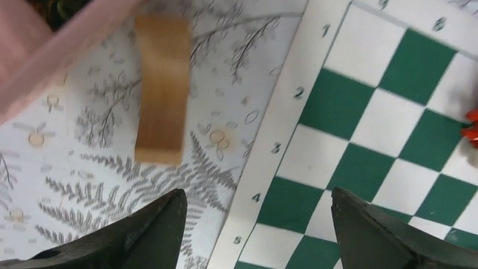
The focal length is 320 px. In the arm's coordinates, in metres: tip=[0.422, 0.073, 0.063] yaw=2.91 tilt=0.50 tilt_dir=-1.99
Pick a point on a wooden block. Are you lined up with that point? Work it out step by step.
Wooden block: pixel (163, 32)
Where the gripper would land: (250, 150)
Gap right in the image ≈ -0.041 m
Gap up in the image ≈ 0.071 m
Image right, in the arm's axes = (cos(yaw), sin(yaw)) = (cos(2.91), sin(2.91)) = (-0.973, 0.230)
Image up, in the arm's axes = (-sin(yaw), cos(yaw)) = (-0.230, -0.973)
Move = gap right × image right + gap up × image up = -0.041 × (-0.973, 0.230) + 0.071 × (-0.230, -0.973) = (0.024, -0.079) m
Target = tip + move = (0.422, 0.073) + (0.024, -0.079) = (0.446, -0.006) m
Distance to move = √(0.024² + (-0.079)²) = 0.083 m
Lined up (within 0.02 m)? 0.083 ≥ 0.02, so no
